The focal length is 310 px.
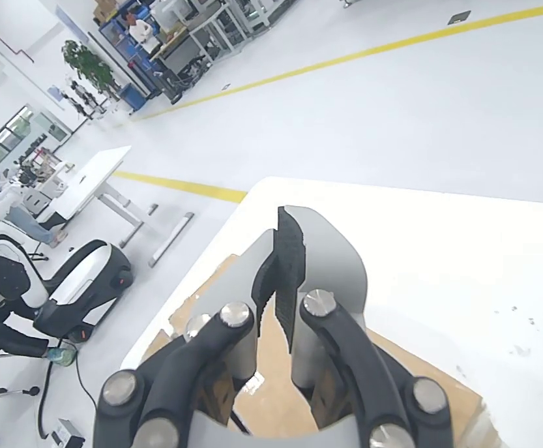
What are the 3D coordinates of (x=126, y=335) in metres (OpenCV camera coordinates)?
(-0.893, 0.674, 1.879)

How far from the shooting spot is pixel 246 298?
0.09m

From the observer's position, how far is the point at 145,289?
6.849 feet

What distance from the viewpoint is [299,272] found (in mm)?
99

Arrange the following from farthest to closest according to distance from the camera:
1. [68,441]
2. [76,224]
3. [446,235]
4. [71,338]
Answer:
[76,224] → [71,338] → [68,441] → [446,235]

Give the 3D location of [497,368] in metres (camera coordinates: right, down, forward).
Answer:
(0.212, 0.136, 0.272)

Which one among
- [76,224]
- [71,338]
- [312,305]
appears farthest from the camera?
[76,224]

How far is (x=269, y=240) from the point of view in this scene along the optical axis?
0.12 m

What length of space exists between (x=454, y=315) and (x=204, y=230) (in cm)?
191.4

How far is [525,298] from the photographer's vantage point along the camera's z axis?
0.943 ft

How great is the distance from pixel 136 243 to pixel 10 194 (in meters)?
1.04

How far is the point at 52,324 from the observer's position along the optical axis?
1868 mm

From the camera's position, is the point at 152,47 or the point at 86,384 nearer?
the point at 86,384

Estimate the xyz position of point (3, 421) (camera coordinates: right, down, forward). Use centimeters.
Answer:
(-181.0, 132.8, 197.4)

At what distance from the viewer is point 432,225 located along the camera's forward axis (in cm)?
39.7

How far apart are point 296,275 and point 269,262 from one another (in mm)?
12

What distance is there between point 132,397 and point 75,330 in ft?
7.82

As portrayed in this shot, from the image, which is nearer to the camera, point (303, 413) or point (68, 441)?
point (303, 413)

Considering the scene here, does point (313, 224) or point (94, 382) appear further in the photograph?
point (94, 382)

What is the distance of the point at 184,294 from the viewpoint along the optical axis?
0.60 m

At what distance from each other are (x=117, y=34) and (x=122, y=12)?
30.8cm

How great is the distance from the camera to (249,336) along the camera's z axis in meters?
0.08

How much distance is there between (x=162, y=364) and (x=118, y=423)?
15mm
